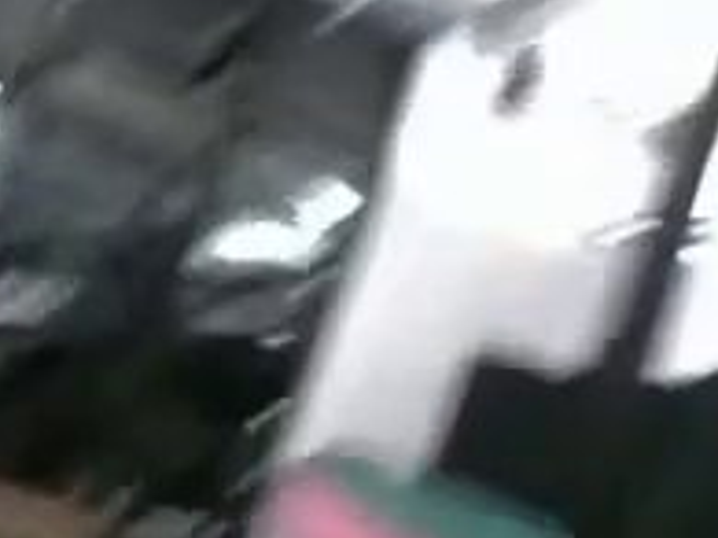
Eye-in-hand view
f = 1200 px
- depth at point [259, 93] (metres): 3.7
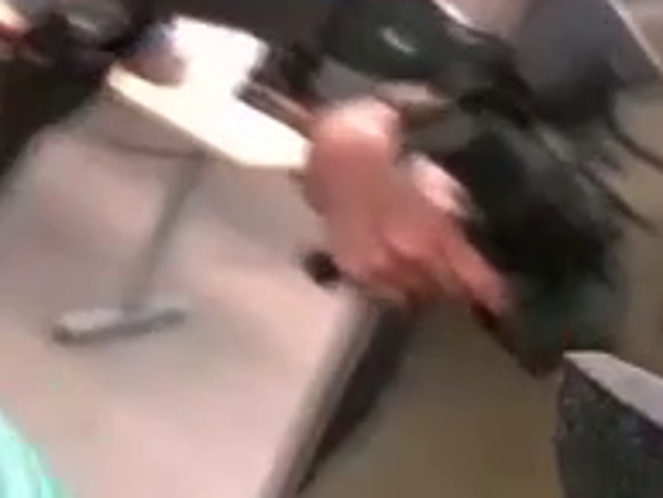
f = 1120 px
- depth at the olive shirt near [530, 479] (metres): 0.8
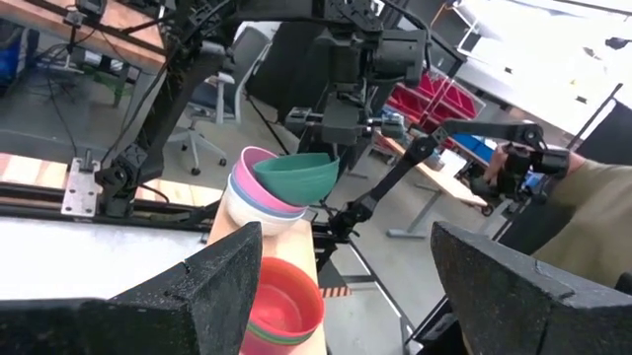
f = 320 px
- depth at point [252, 140] (metres): 3.9
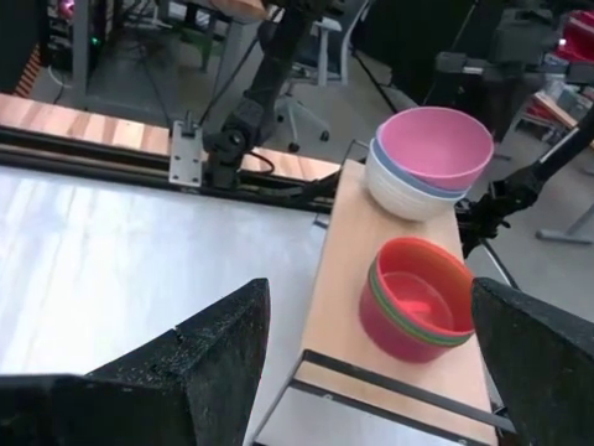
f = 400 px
- depth at point [379, 373] (metres): 0.4
